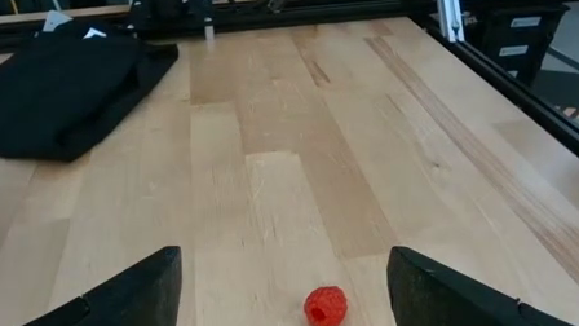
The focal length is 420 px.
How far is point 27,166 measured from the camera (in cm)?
35.5

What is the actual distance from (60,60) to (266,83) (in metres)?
0.249

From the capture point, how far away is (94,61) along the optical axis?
1.559 feet

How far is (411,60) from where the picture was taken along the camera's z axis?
536 mm

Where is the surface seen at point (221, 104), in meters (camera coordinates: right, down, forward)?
(-0.073, -0.062, 0.446)

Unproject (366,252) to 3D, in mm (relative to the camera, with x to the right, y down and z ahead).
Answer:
(51, 61, 286)

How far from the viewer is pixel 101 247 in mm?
281

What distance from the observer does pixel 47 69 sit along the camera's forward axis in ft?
1.537

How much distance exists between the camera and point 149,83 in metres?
0.463

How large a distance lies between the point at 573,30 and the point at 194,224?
3.419 meters

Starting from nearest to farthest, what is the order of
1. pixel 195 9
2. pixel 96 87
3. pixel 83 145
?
1. pixel 83 145
2. pixel 96 87
3. pixel 195 9

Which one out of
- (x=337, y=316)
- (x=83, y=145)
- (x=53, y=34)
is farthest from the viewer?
(x=53, y=34)

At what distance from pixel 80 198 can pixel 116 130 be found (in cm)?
10.1

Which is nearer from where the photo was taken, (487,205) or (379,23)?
(487,205)

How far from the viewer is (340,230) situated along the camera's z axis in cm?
30.1

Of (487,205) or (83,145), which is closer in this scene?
(487,205)

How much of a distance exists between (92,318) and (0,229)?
29.7 centimetres

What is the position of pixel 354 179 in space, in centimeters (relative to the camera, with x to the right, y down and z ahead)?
(5.2, 1.4, 34.9)

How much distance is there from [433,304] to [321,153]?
29.5 centimetres

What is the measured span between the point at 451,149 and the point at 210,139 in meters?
0.218

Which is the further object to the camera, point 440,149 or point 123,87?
point 123,87

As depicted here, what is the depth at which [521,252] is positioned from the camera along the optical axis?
289mm

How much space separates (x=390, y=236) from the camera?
0.299 m
